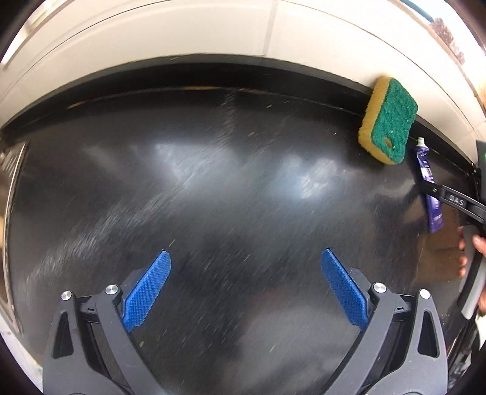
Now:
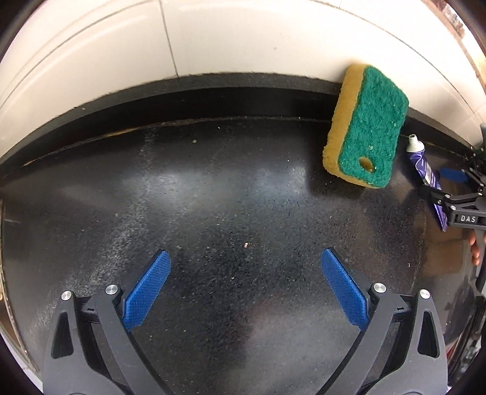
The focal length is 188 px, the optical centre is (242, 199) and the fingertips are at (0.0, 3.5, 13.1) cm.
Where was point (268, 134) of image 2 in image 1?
[321, 113]
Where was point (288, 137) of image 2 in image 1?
[333, 119]
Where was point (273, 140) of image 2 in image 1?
[324, 118]
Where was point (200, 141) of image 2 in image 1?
[273, 108]
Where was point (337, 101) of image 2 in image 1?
[370, 99]
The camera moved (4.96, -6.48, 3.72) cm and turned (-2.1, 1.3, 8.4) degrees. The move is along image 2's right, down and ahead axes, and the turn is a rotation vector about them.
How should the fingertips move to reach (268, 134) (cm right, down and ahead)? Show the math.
Match in image 1: (321, 113)
Lens distortion: too large to triangulate
Depth ≈ 14.9 cm
Right of the camera ≈ 2.1 cm
Down from the camera ≈ -5.4 cm
Offset = (right, down, depth) - fingertips = (2.1, -5.4, 14.9) - (0.0, 3.5, 13.1) = (2.1, -8.9, 1.8) cm
Between the fingers? no
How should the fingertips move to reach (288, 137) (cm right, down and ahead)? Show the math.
Match in image 1: (333, 119)
Lens distortion: too large to triangulate
Depth ≈ 15.0 cm
Right of the camera ≈ 3.8 cm
Down from the camera ≈ -5.2 cm
Offset = (right, down, depth) - fingertips = (3.8, -5.2, 15.0) - (0.0, 3.5, 13.1) = (3.8, -8.7, 1.9) cm
Between the fingers? no
